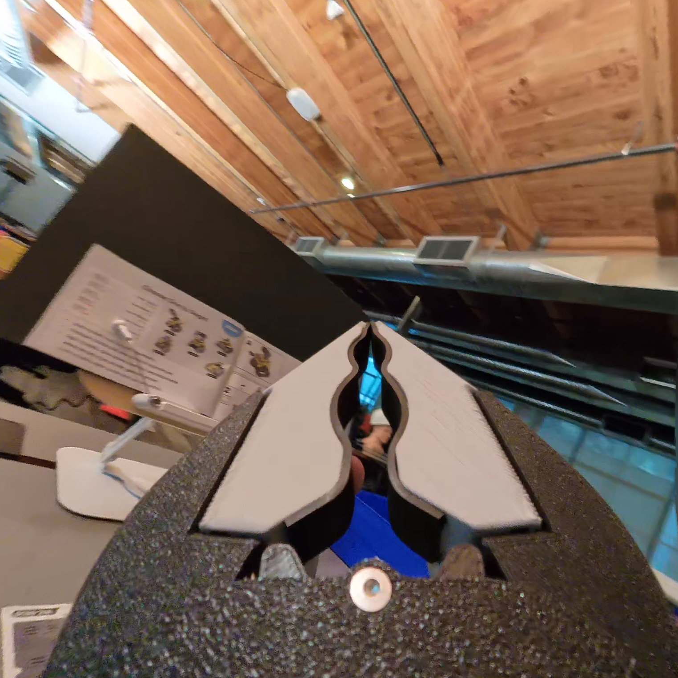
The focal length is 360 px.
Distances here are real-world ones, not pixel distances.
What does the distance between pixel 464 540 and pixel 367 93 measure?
4014 mm

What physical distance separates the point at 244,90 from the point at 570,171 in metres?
3.485

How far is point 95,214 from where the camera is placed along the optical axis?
0.420 meters

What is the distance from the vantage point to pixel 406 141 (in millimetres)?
3615

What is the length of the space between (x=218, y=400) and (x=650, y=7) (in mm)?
2477

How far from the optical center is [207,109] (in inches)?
205.96

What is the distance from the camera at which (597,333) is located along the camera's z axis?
423.0cm

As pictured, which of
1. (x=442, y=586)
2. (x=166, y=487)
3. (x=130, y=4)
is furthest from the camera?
(x=130, y=4)

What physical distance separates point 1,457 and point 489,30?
3145mm

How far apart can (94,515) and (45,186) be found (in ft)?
21.848

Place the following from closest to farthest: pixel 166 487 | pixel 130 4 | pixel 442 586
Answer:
pixel 442 586
pixel 166 487
pixel 130 4

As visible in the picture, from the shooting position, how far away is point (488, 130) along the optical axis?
2.866m

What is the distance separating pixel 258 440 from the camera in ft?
0.271

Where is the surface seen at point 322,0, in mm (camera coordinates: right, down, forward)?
(-87, -2516, 2887)

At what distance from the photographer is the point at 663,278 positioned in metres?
2.196

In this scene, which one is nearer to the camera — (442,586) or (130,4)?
(442,586)

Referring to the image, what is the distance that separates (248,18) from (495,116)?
80.03 inches

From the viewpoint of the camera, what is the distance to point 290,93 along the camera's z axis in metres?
3.299

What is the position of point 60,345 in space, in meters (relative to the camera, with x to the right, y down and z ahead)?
(-0.259, 0.009, 0.370)

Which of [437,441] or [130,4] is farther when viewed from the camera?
[130,4]

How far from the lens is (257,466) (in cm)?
7.6

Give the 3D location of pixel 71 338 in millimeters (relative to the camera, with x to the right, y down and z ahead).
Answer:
(-254, 3, 377)
